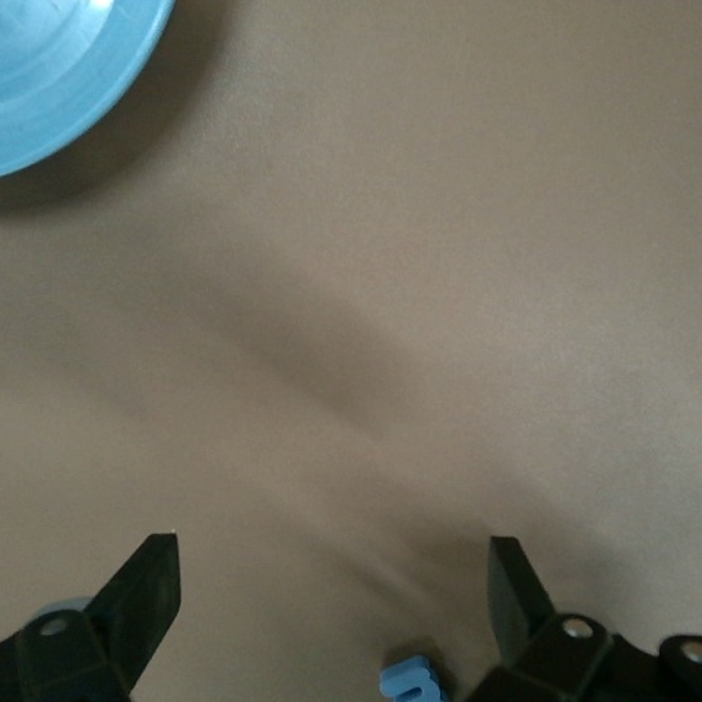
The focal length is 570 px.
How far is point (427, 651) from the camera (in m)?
0.26
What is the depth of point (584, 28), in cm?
20.4
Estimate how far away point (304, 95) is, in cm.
20.9
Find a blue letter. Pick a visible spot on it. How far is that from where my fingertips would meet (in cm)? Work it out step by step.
Where the fingertips would meet: at (333, 571), depth ≈ 16.4 cm
Blue letter: at (410, 682), depth ≈ 24.9 cm
Ahead = object depth - fingertip depth = 24.9 - 16.4 = 8.5 cm
Right of the fingertips ≈ 2.9 cm
Down from the fingertips ≈ 8.2 cm
Straight-line distance = √(ahead² + right² + down²) = √(8.5² + 2.9² + 8.2²) = 12.2 cm
